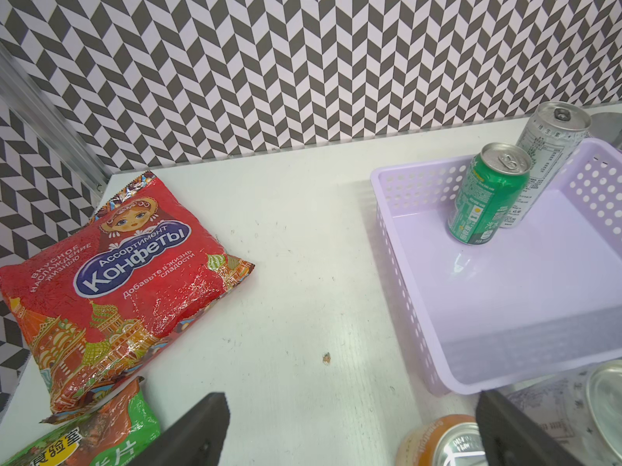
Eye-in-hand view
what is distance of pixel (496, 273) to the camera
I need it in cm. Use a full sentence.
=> From the viewpoint of this photo, pixel (496, 273) is 31.6 cm away.
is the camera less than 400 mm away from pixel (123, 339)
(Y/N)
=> Y
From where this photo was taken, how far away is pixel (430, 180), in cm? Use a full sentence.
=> The depth of pixel (430, 180) is 35.0 cm.
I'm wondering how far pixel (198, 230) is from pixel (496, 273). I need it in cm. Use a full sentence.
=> The segment joining pixel (496, 273) and pixel (198, 230) has a length of 39.3 cm.
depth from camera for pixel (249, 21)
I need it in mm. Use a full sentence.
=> The distance between the lens and pixel (249, 21) is 414 mm.
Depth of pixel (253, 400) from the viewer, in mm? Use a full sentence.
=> The range from the camera to pixel (253, 400) is 268 mm.
